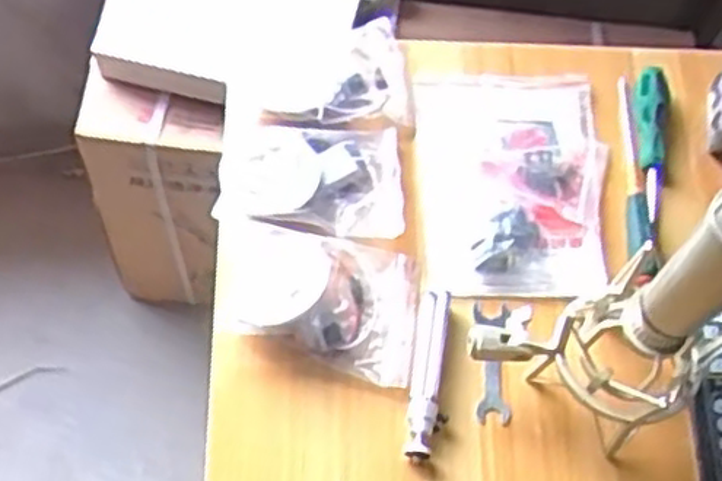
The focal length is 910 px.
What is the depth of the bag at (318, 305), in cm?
71.7
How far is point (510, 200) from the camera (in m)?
0.758
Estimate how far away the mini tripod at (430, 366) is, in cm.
70.5
